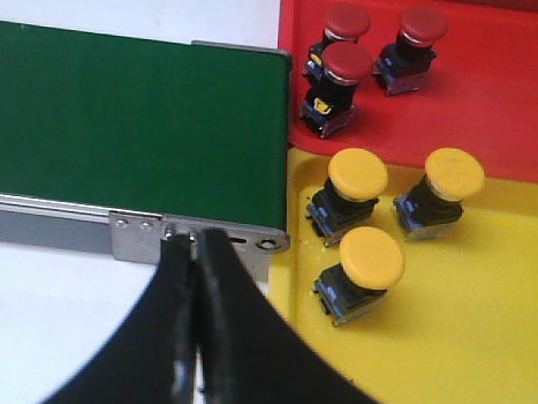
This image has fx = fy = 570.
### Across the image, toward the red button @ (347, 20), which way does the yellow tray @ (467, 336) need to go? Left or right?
Left

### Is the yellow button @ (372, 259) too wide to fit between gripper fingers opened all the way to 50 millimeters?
No

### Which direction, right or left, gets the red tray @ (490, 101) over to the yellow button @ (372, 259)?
Left

